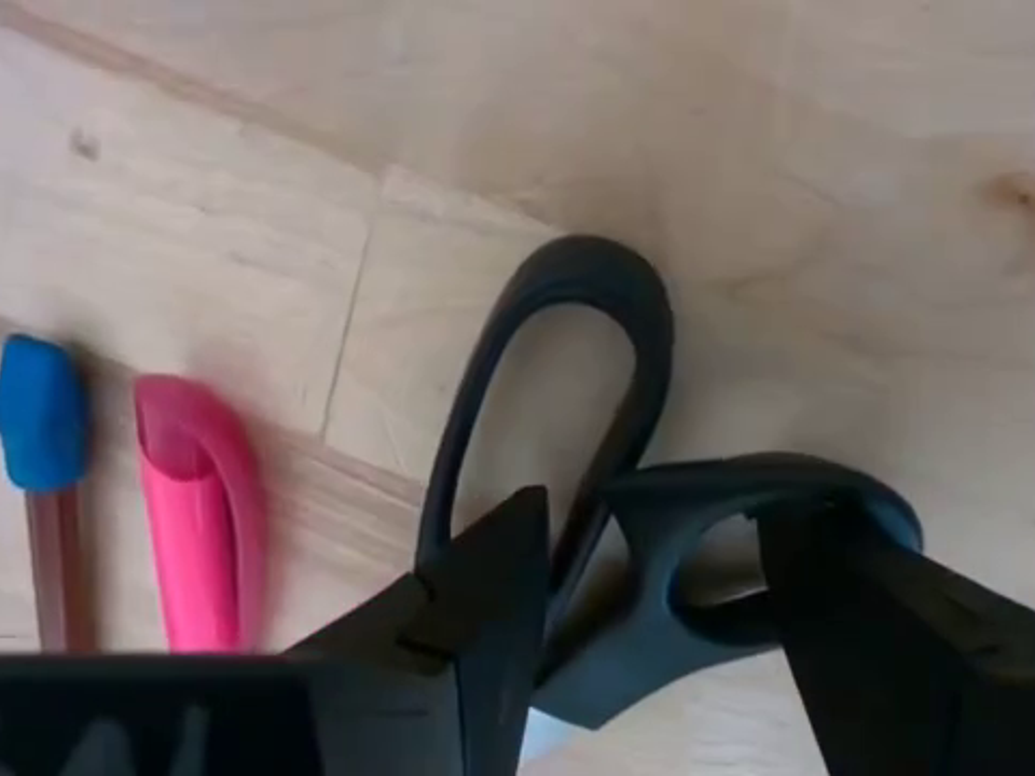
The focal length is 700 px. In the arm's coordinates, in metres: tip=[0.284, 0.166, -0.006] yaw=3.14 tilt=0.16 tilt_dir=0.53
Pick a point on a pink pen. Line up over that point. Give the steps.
Pink pen: pixel (199, 464)
Where the gripper would land: (655, 509)
Offset right in the picture ~ -0.072 m
Offset up in the picture ~ 0.006 m
Picture right, in the arm's axes = (cos(yaw), sin(yaw)) = (cos(3.14), sin(3.14)) = (-1.000, 0.002)
Picture up, in the arm's axes = (-sin(yaw), cos(yaw)) = (-0.002, -1.000)
Move = offset right * picture right + offset up * picture up = -0.072 * (-1.000, 0.002) + 0.006 * (-0.002, -1.000) = (0.072, -0.006) m
Target = tip + move = (0.284, 0.166) + (0.072, -0.006) = (0.356, 0.160) m
Distance to move = sqrt(0.072**2 + (-0.006)**2) = 0.072 m
Already lined up (within 0.02 m)? 0.072 >= 0.02, so no
